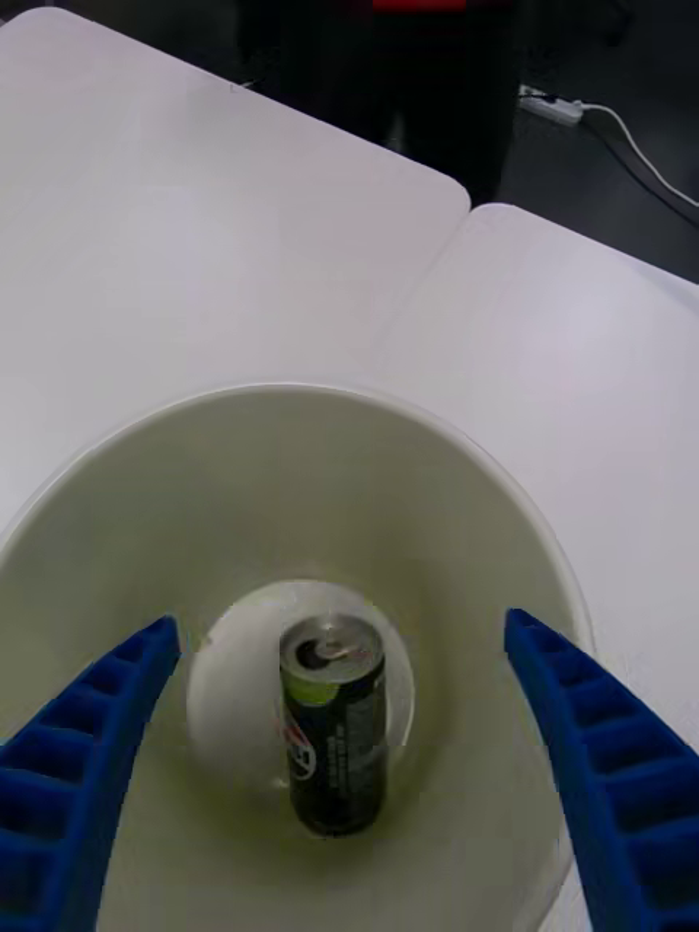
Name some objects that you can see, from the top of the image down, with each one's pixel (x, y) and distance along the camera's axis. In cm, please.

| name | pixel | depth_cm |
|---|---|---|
| white power strip | [555, 108] | 188.3 |
| white bucket | [204, 503] | 27.1 |
| black soda can | [334, 666] | 28.1 |

